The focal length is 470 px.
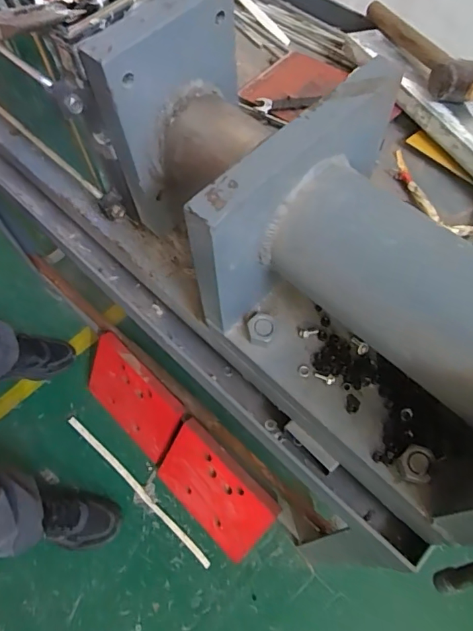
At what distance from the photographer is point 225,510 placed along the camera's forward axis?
998mm

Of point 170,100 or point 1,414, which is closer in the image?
point 170,100

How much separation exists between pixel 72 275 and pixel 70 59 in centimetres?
108.7

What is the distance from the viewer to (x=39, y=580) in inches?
41.36

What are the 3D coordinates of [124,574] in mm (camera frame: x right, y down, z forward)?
(-248, 572, 1038)

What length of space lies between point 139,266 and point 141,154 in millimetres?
127

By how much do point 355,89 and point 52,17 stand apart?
8.54 inches

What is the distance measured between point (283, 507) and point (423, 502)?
637 mm

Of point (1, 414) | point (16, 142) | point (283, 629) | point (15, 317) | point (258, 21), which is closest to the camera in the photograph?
point (16, 142)

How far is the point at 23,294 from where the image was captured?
4.503 ft

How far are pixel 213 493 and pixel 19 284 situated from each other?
84.9 cm

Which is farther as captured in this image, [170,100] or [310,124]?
[170,100]

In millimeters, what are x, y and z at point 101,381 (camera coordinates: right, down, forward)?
(-336, 163, 1168)

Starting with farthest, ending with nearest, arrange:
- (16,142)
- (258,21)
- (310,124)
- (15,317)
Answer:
(15,317) > (258,21) > (16,142) > (310,124)

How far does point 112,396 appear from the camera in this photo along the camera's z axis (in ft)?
3.808

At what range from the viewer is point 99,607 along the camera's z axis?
101.0 centimetres

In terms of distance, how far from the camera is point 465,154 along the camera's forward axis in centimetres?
60.5

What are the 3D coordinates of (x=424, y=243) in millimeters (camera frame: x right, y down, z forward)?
(122, -46, 304)

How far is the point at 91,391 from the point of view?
1.206 meters

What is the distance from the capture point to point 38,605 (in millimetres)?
1022

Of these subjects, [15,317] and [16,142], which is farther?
[15,317]

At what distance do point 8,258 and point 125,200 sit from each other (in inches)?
43.85

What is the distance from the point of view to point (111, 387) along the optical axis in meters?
1.150
